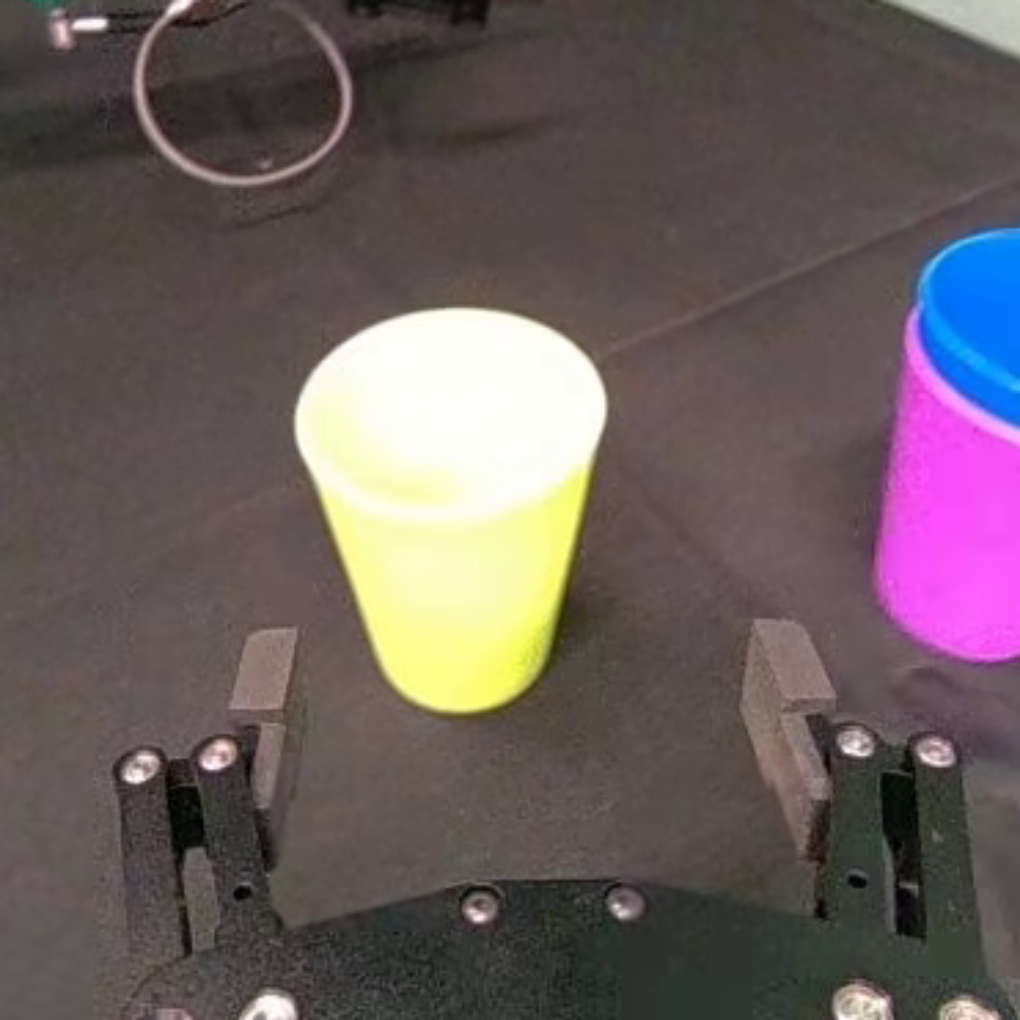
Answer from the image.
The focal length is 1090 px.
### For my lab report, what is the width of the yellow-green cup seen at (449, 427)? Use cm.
about 5.6cm

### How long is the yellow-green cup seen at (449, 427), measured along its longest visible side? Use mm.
about 91mm

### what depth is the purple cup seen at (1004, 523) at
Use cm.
about 23.1cm

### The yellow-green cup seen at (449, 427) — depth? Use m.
about 0.261m

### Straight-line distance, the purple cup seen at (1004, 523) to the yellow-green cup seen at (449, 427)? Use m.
about 0.124m

